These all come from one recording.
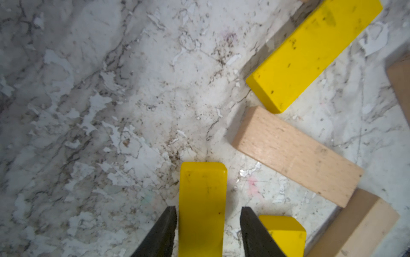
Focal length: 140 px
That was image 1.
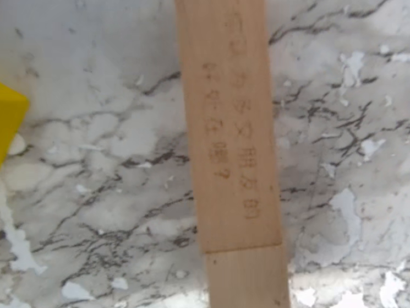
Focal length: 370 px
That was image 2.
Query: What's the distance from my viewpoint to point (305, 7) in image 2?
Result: 0.111 m.
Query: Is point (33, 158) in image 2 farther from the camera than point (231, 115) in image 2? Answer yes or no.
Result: Yes.
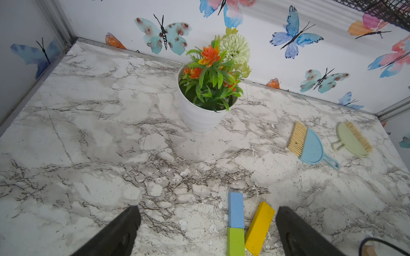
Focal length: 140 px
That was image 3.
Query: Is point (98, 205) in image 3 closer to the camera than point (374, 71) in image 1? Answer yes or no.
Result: No.
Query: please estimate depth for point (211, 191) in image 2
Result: 0.110 m.
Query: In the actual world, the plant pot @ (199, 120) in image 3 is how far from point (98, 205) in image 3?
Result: 0.231 m.
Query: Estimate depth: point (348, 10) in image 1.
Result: 0.088 m.
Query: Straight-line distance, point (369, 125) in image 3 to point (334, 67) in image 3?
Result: 0.281 m.
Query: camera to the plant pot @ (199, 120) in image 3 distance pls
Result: 0.287 m.
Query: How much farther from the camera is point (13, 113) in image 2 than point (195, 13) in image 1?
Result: 0.028 m.
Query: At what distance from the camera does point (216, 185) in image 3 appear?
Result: 0.315 m.
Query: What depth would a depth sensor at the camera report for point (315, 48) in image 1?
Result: 0.088 m.
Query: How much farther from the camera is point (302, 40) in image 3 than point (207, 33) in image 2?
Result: 0.304 m.
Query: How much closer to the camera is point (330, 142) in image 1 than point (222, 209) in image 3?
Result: 0.184 m.
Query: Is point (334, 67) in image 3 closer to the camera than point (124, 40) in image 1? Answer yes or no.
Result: No.
